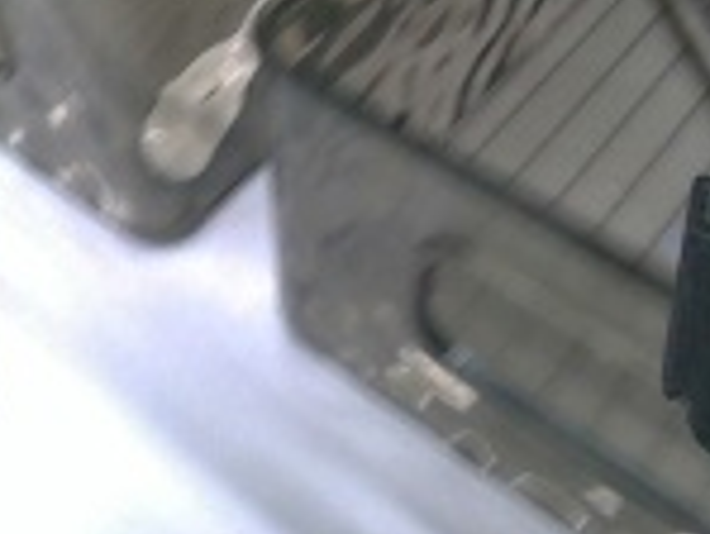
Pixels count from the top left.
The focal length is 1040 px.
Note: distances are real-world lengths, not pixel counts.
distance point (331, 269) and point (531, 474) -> About 0.05 meters apart.
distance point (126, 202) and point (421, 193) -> About 0.08 meters apart.
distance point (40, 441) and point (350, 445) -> About 0.06 meters apart.
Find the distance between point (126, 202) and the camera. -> The camera is 0.20 meters from point (126, 202).
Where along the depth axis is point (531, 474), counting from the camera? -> It's 0.18 meters away.
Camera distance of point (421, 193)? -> Roughly 0.14 meters.
